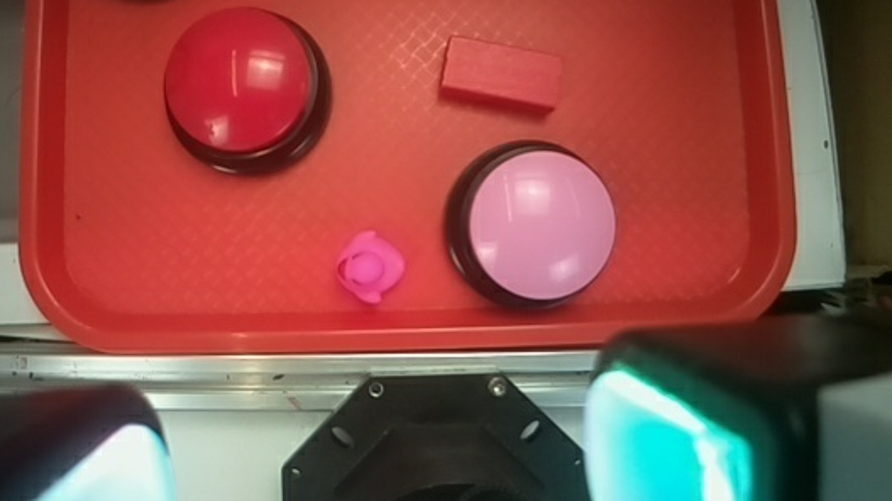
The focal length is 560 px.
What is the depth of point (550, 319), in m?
0.282
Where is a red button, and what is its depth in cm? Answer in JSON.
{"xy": [244, 87], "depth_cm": 26.3}
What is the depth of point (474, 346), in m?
0.278
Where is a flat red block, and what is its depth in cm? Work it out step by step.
Pixel: (501, 71)
Endpoints: (444, 65), (559, 86)
Size in the image = √((559 − 444)² + (86 − 65)²) = 117 px
Actual size ≈ 6.0 cm
Distance = focal length × actual size / size in the image = 560 × 6.0 / 117 = 28.7 cm
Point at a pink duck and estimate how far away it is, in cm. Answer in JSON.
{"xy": [371, 268], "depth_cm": 27.7}
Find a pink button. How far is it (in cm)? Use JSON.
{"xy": [534, 224], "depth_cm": 26.0}
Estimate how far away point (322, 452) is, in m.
0.268
